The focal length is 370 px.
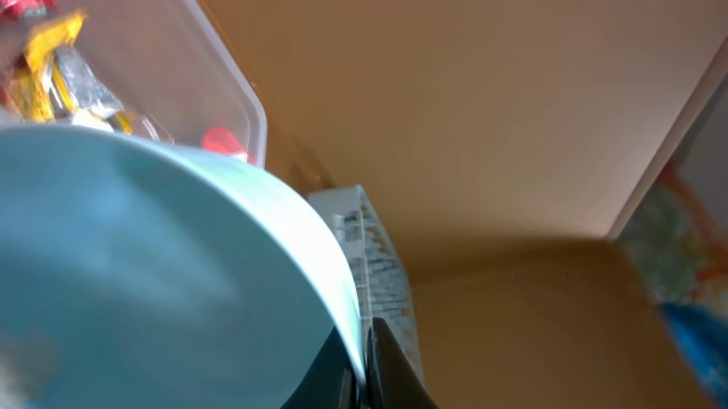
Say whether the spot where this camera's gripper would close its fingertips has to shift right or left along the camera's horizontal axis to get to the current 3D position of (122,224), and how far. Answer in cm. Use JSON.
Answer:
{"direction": "left", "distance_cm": 6.9}

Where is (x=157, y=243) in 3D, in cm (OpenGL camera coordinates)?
(-6.3, -1.2, -11.1)

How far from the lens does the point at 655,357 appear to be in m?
0.976

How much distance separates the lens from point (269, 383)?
0.399 ft

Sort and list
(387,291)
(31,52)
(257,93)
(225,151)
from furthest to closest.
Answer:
(387,291)
(257,93)
(225,151)
(31,52)

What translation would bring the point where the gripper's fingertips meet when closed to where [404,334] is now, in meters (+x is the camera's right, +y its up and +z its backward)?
(0.101, -0.291, -0.834)

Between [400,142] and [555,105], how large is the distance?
0.293 meters

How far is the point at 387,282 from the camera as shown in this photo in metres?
0.897

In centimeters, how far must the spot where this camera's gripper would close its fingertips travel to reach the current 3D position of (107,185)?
7.7

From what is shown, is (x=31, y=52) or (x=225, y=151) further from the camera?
(x=225, y=151)

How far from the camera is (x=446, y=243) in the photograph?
1074 mm

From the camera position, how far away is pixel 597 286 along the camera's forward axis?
108.2 centimetres

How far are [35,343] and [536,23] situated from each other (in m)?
0.647

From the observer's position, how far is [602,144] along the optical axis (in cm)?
76.9

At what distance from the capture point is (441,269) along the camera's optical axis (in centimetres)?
120.2

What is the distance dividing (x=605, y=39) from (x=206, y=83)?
59.5cm

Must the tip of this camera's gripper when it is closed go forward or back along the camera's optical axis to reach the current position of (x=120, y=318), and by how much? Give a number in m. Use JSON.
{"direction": "forward", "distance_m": 0.021}

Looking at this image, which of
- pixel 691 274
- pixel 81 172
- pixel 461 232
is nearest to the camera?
pixel 81 172

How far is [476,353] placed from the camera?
1.070m

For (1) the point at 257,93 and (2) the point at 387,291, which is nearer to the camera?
(1) the point at 257,93

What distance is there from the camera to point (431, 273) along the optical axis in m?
1.212

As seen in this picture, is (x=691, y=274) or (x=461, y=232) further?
(x=691, y=274)

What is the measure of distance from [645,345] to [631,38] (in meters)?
0.844

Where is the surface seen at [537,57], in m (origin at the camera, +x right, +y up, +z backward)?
(0.281, 0.242, -0.596)

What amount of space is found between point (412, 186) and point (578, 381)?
2.312 ft

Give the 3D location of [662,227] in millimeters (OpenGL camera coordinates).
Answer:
(2265, -167, -2775)

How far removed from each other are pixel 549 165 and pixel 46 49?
85.0cm
